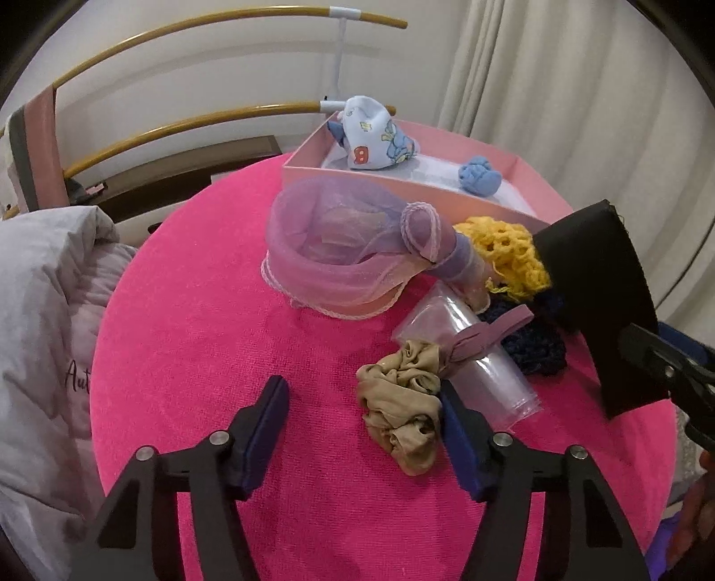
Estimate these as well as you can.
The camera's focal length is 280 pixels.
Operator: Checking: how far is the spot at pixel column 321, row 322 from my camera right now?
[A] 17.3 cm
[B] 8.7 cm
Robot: [A] 17.3 cm
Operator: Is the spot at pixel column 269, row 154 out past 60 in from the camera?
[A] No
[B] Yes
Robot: [A] No
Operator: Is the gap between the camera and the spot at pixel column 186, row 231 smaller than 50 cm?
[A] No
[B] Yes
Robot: [B] Yes
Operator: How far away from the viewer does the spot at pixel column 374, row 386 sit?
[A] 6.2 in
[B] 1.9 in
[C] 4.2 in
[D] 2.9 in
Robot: [C] 4.2 in
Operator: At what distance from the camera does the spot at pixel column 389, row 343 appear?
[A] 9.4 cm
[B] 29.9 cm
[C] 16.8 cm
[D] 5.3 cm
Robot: [C] 16.8 cm
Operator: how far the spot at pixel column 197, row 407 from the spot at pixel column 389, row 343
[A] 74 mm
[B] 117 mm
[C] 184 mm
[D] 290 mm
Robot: [B] 117 mm
